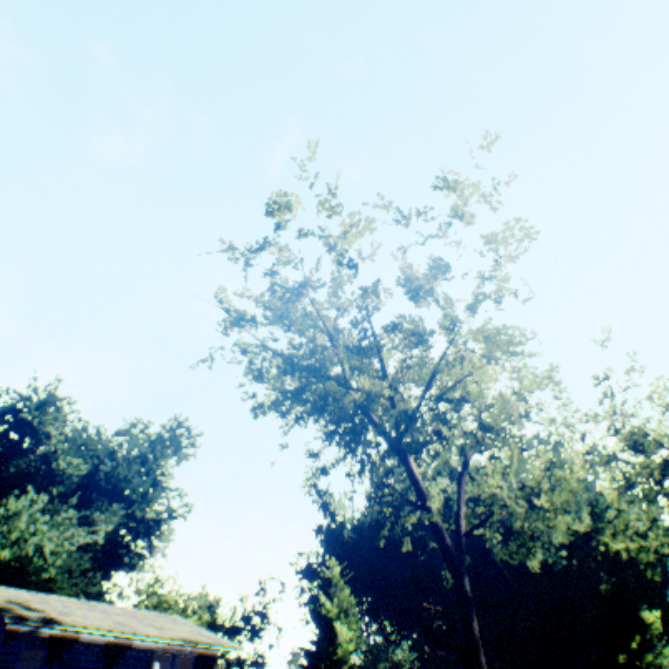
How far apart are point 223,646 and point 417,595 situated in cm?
4040

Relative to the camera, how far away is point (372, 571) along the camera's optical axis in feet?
228

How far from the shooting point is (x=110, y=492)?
45.7 m

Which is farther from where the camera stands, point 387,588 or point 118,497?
point 387,588

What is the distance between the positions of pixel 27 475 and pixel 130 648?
2601 centimetres

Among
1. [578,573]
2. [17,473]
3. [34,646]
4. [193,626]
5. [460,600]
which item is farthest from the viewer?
[578,573]

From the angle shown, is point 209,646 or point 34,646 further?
point 209,646

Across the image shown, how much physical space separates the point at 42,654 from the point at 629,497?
68.3 m

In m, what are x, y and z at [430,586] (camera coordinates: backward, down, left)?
(-61.29, 27.75, -10.97)

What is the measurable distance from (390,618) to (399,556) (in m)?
8.46

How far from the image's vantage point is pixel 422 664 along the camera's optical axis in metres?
77.3

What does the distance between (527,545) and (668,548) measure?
5983cm

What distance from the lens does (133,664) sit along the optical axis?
25836 millimetres

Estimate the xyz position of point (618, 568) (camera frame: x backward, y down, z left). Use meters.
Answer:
(-62.12, 26.84, -32.89)

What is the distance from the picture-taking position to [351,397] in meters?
22.7

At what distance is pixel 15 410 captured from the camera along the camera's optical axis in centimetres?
4792

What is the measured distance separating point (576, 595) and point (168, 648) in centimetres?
4689

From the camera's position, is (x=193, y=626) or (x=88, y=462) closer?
(x=193, y=626)

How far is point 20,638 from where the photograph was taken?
916 inches

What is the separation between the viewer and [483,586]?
214 ft

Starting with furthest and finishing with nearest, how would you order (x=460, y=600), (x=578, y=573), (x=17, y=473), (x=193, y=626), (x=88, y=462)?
(x=578, y=573) > (x=88, y=462) > (x=17, y=473) > (x=193, y=626) > (x=460, y=600)

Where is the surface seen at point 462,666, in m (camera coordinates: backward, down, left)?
(-74.29, 43.76, -17.35)

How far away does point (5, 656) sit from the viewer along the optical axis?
2271cm
